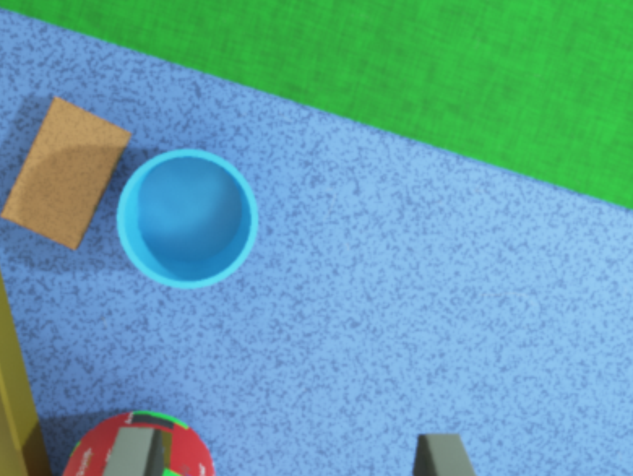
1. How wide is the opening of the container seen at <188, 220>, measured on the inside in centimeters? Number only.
4.7
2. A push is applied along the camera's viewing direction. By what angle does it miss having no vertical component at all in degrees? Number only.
76
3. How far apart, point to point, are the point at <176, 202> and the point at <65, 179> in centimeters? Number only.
4.5
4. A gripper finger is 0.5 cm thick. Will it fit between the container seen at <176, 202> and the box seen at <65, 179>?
yes
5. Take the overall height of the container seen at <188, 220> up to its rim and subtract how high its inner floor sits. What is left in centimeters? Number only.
3.2
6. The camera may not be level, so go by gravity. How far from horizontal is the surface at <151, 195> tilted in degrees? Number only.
0
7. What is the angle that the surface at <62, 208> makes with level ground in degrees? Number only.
0
